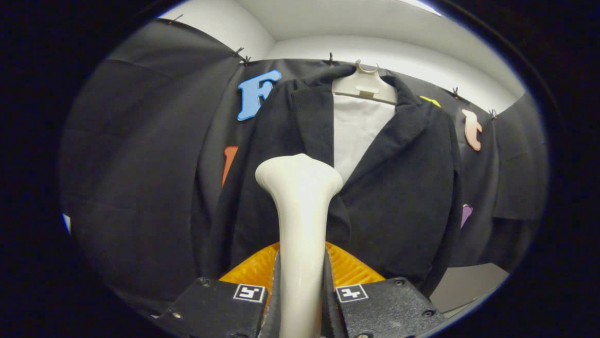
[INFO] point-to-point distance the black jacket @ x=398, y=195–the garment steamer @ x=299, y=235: 15cm.
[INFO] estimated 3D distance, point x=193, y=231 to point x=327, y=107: 92cm.
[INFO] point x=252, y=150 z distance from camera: 25cm.
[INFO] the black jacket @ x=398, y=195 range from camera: 18cm.
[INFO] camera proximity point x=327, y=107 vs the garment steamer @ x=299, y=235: The garment steamer @ x=299, y=235.
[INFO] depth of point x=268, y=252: 11cm.
